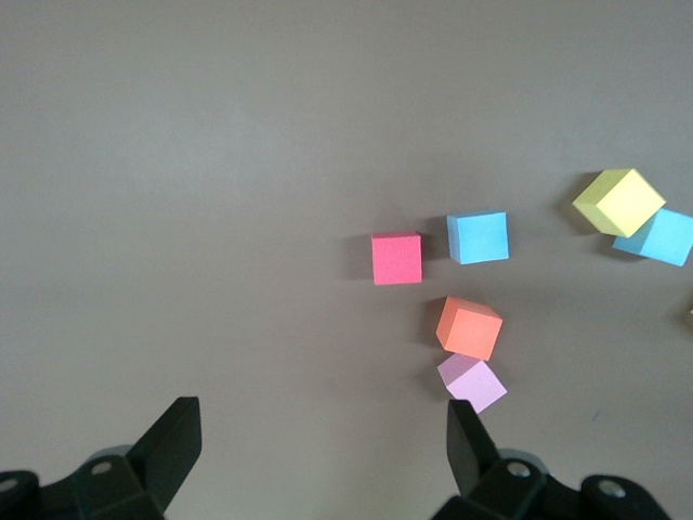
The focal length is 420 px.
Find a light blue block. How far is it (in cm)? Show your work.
Location: (478, 235)
Endpoints: (476, 212), (479, 261)
Size in the image = √((479 - 476)² + (261 - 212)²) = 49 px
Real size ≈ 6.2 cm
Depth = focal length × real size / size in the image = 420 × 6.2 / 49 = 53.1 cm
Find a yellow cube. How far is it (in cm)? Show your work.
Location: (619, 200)
Endpoints: (596, 178), (641, 225)
Size in the image = √((641 - 596)² + (225 - 178)²) = 65 px
Real size ≈ 8.2 cm
Depth = focal length × real size / size in the image = 420 × 8.2 / 65 = 53.0 cm
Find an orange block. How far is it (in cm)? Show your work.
Location: (468, 329)
Endpoints: (440, 321), (497, 336)
Size in the image = √((497 - 440)² + (336 - 321)²) = 59 px
Real size ≈ 7.9 cm
Depth = focal length × real size / size in the image = 420 × 7.9 / 59 = 56.2 cm
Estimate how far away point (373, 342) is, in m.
0.616
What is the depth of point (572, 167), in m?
0.572
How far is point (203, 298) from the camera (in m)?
0.601
